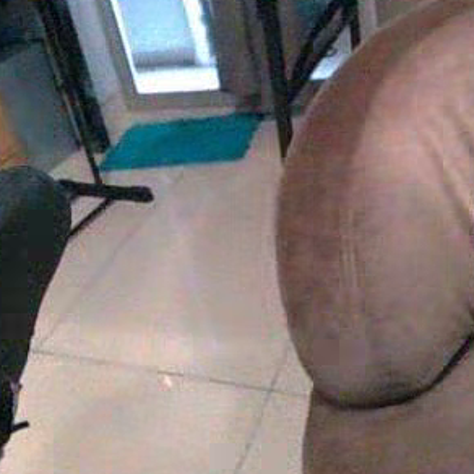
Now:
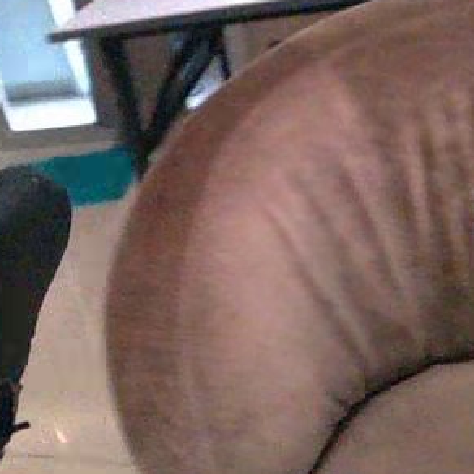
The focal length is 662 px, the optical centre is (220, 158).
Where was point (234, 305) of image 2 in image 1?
[391, 211]
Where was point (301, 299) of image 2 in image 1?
[448, 216]
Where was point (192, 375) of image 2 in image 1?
[353, 265]
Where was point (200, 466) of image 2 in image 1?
[353, 345]
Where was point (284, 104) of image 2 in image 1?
[441, 45]
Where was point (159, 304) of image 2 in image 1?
[327, 203]
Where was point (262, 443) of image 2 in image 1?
[407, 333]
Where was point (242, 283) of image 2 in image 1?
[399, 193]
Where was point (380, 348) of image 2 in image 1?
out of view
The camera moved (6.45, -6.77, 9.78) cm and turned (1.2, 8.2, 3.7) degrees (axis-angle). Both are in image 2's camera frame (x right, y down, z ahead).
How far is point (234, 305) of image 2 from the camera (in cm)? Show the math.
Same point in image 1: (391, 211)
Lens distortion: small
Corrected for the turn = (391, 211) rotated by (-1.2, -8.2, -3.7) degrees = (297, 216)
Disparity in y = 216 − 305 = -89 px
Pixels from centre = 216 − 158 = 58 px
Depth = (focal length × move down − pixels from centre × move ahead) ÷ disparity = (662 × (-6.77) − 58 × 9.78) ÷ (-89) = (-4481.74 − 567.24) ÷ (-89) = -5048.98 ÷ (-89) = 56.7 cm
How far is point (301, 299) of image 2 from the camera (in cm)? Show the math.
Same point in image 1: (448, 216)
Lens distortion: small
Corrected for the turn = (448, 216) rotated by (-1.2, -8.2, -3.7) degrees = (350, 216)
Disparity in y = 216 − 299 = -83 px
Pixels from centre = 216 − 158 = 58 px
Depth = (focal length × move down − pixels from centre × move ahead) ÷ disparity = (662 × (-6.77) − 58 × 9.78) ÷ (-83) = (-4481.74 − 567.24) ÷ (-83) = -5048.98 ÷ (-83) = 60.8 cm
